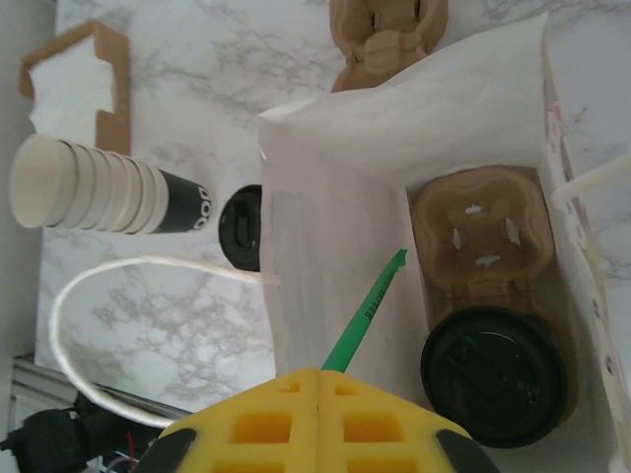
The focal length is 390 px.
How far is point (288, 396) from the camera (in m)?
0.076
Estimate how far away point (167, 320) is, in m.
0.557
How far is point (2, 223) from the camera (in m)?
0.710
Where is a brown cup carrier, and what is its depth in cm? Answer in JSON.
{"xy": [382, 36], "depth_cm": 34.6}
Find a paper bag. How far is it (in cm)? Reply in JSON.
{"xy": [347, 157], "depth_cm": 23.4}
